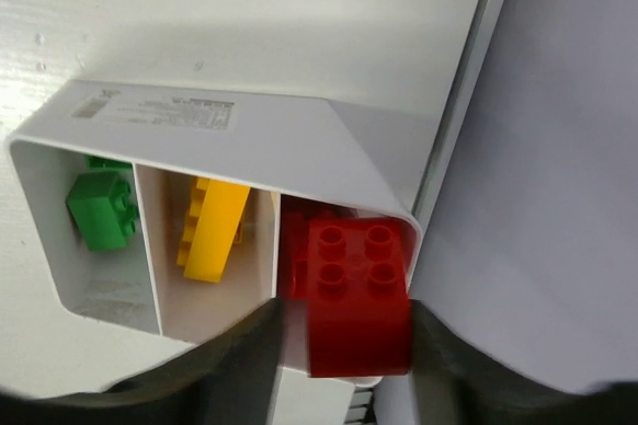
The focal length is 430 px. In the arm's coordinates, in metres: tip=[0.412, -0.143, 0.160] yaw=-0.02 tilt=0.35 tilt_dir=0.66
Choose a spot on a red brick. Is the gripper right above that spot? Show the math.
Red brick: at (356, 295)
Where the gripper would land: (344, 307)
Error right in the image ~ 0.002 m
Error up in the image ~ 0.015 m
Image right, in the arm's axes = (cos(yaw), sin(yaw)) = (cos(-0.02), sin(-0.02)) = (1.000, -0.020)
Image up, in the arm's axes = (-sin(yaw), cos(yaw)) = (0.020, 1.000)
Move = error right * image right + error up * image up = 0.002 * (1.000, -0.020) + 0.015 * (0.020, 1.000) = (0.002, 0.015) m
Target = tip + move = (0.412, -0.143) + (0.002, 0.015) = (0.414, -0.128) m
Length of the move = sqrt(0.002**2 + 0.015**2) = 0.015 m
Lined up (within 0.02 m)? 0.015 < 0.02, so yes
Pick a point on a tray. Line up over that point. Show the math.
Tray: at (219, 114)
Where the gripper would land: (344, 307)
Error right in the image ~ -0.034 m
Error up in the image ~ 0.034 m
Image right, in the arm's axes = (cos(yaw), sin(yaw)) = (cos(-0.02), sin(-0.02)) = (1.000, -0.020)
Image up, in the arm's axes = (-sin(yaw), cos(yaw)) = (0.020, 1.000)
Move = error right * image right + error up * image up = -0.034 * (1.000, -0.020) + 0.034 * (0.020, 1.000) = (-0.033, 0.035) m
Target = tip + move = (0.412, -0.143) + (-0.033, 0.035) = (0.379, -0.108) m
Length of the move = sqrt((-0.033)**2 + 0.035**2) = 0.048 m
Lined up to begin with (within 0.02 m)? 0.048 >= 0.02, so no
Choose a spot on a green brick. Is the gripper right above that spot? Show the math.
Green brick: at (102, 207)
Where the gripper would land: (344, 307)
Error right in the image ~ -0.101 m
Error up in the image ~ -0.007 m, after correcting for the viewing angle (in raw pixels, the point is above the landing spot)
Image right, in the arm's axes = (cos(yaw), sin(yaw)) = (cos(-0.02), sin(-0.02)) = (1.000, -0.020)
Image up, in the arm's axes = (-sin(yaw), cos(yaw)) = (0.020, 1.000)
Move = error right * image right + error up * image up = -0.101 * (1.000, -0.020) + (-0.007) * (0.020, 1.000) = (-0.101, -0.005) m
Target = tip + move = (0.412, -0.143) + (-0.101, -0.005) = (0.311, -0.148) m
Length of the move = sqrt((-0.101)**2 + (-0.005)**2) = 0.101 m
Lined up (within 0.02 m)? 0.101 >= 0.02, so no
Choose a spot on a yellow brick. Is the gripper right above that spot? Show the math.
Yellow brick: at (214, 229)
Where the gripper would land: (344, 307)
Error right in the image ~ -0.047 m
Error up in the image ~ -0.017 m, after correcting for the viewing angle (in raw pixels, the point is above the landing spot)
Image right, in the arm's axes = (cos(yaw), sin(yaw)) = (cos(-0.02), sin(-0.02)) = (1.000, -0.020)
Image up, in the arm's axes = (-sin(yaw), cos(yaw)) = (0.020, 1.000)
Move = error right * image right + error up * image up = -0.047 * (1.000, -0.020) + (-0.017) * (0.020, 1.000) = (-0.047, -0.016) m
Target = tip + move = (0.412, -0.143) + (-0.047, -0.016) = (0.365, -0.159) m
Length of the move = sqrt((-0.047)**2 + (-0.016)**2) = 0.050 m
Lined up (within 0.02 m)? 0.050 >= 0.02, so no
